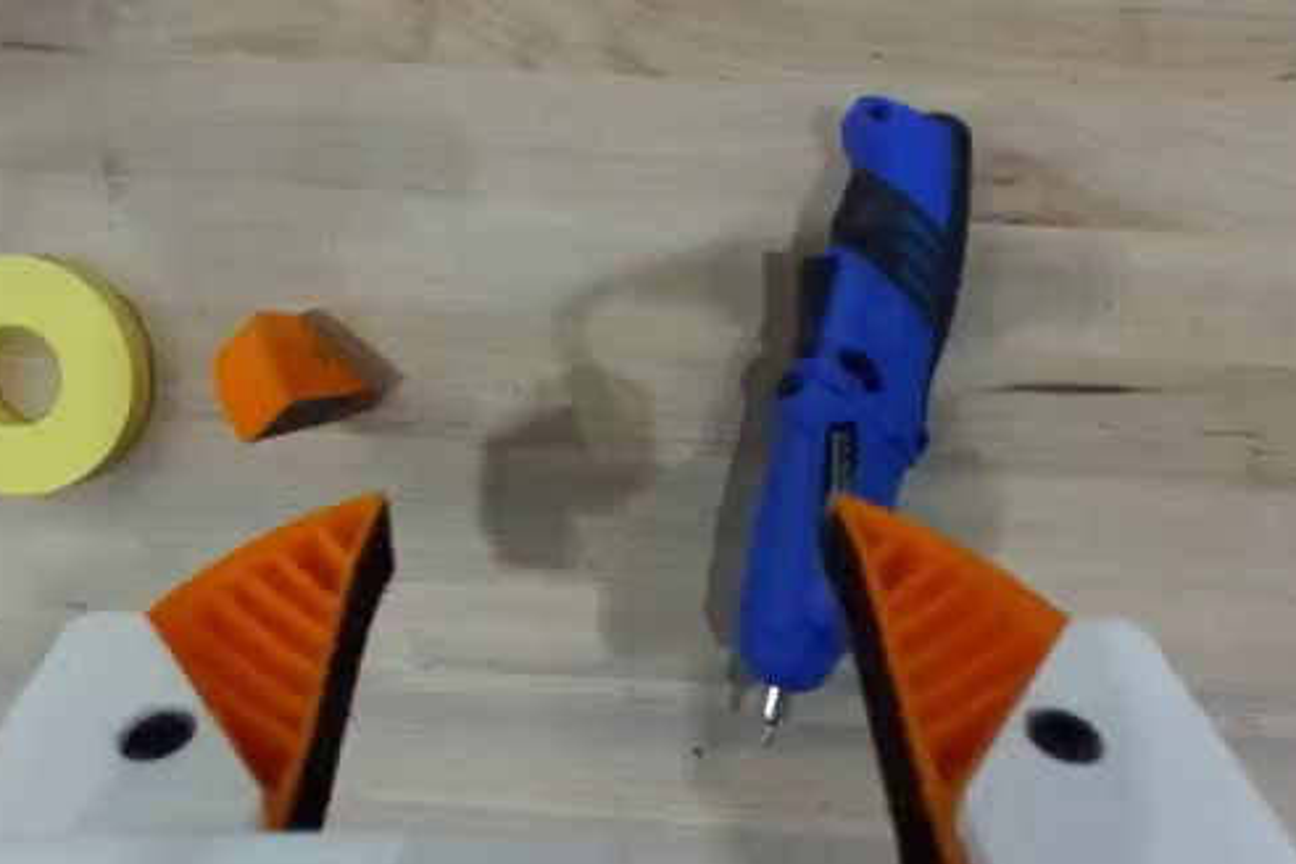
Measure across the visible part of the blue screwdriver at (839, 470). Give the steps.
Real span: about 19.8 cm
Edges: (794, 690), (915, 112)
Span in the image = sqrt((915 - 794)^2 + (690 - 112)^2) = 591 px
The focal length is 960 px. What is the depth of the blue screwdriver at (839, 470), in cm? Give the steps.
Distance = focal length * real span / span in the image = 960 * 19.8 / 591 = 32.2 cm
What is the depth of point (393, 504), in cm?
37.2
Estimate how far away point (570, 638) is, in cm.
37.8
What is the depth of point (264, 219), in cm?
36.0
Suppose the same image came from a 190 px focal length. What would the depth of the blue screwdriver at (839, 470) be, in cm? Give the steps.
Distance = focal length * real span / span in the image = 190 * 19.8 / 591 = 6.4 cm
